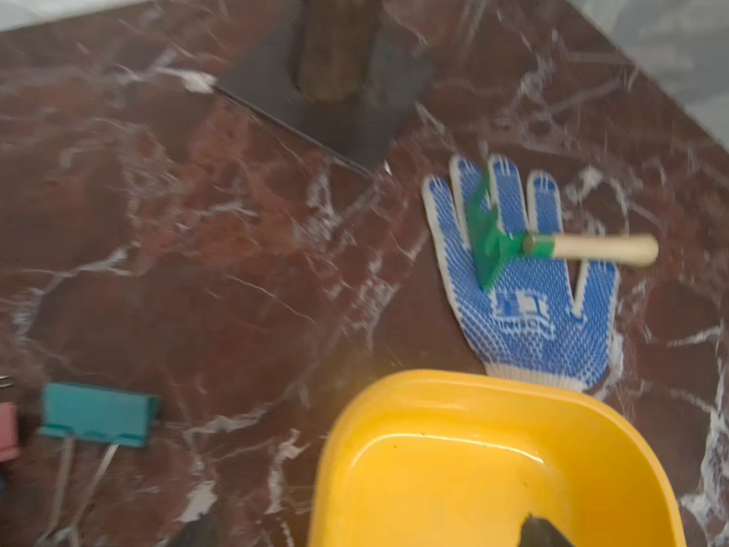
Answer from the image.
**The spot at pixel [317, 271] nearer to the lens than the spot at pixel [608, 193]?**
yes

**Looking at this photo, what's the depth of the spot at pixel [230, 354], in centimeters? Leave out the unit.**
25.6

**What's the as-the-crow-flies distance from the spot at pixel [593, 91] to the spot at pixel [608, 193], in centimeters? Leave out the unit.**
12.6

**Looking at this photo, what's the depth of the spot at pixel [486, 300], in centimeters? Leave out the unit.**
30.1

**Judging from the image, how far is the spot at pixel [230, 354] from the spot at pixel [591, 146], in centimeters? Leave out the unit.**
36.5

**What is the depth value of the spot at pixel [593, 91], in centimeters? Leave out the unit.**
44.5

